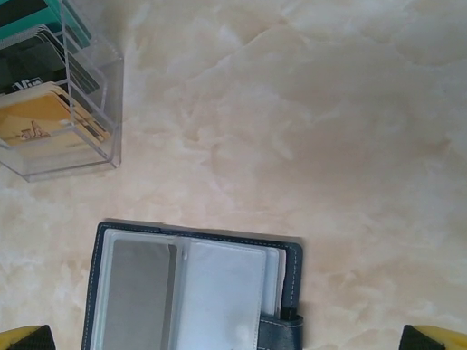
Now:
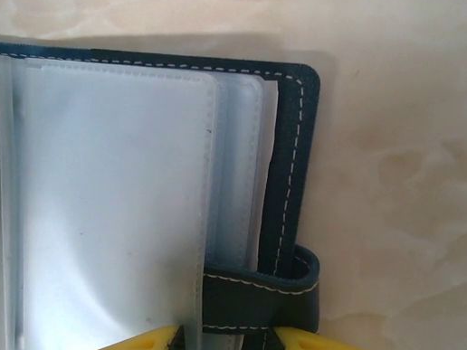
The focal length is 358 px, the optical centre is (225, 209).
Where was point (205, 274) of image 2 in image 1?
[258, 324]
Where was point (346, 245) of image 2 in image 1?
[318, 313]
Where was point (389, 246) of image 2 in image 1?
[335, 313]
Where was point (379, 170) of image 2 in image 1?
[328, 281]
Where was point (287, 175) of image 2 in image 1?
[291, 285]
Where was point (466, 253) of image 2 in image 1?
[367, 316]
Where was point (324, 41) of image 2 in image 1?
[303, 231]
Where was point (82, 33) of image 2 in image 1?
[208, 226]
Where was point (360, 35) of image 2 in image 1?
[316, 230]
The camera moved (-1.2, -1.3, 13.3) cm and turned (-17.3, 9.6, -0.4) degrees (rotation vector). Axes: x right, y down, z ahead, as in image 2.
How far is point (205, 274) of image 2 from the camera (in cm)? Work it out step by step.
In image 1: (258, 324)
Lens distortion: small
Corrected for the turn = (258, 324) rotated by (17.3, -9.6, 0.4) degrees = (197, 212)
Shift in y = 212 - 274 = -62 px
Pixels from centre = 212 - 209 = 3 px
Depth = (focal length × move down - pixels from centre × move ahead) / shift = (358 × (-1.3) - 3 × 13.3) / (-62) = (-465.4 - 39.9) / (-62) = -505.3 / (-62) = 8.2 cm
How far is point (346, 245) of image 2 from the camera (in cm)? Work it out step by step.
In image 1: (318, 313)
Lens distortion: small
Corrected for the turn = (318, 313) rotated by (17.3, -9.6, 0.4) degrees = (253, 201)
Shift in x = 253 - 346 = -93 px
Pixels from centre = 253 - 225 = 28 px
Depth = (focal length × move right - pixels from centre × move ahead) / shift = (358 × (-1.2) - 28 × 13.3) / (-93) = (-429.6 - 372.4) / (-93) = -802 / (-93) = 8.6 cm
